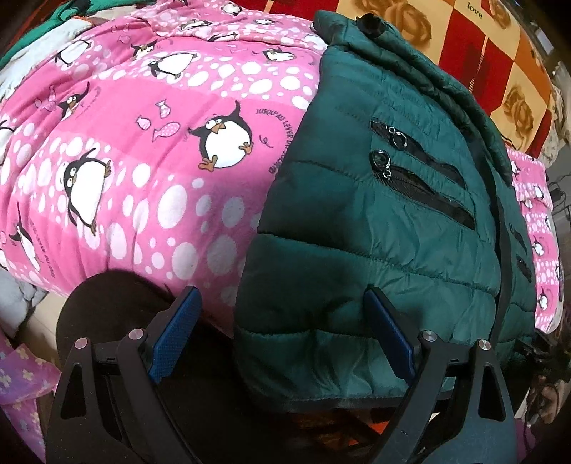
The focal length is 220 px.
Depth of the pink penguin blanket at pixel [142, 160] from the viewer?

Maybe 11.8cm.

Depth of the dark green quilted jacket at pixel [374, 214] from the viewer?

Maybe 11.0cm.

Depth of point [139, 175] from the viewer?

Maybe 11.6cm.

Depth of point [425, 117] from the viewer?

Maybe 16.8cm.

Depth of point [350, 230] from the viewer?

Maybe 10.4cm.

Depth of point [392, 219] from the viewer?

Maybe 11.1cm.

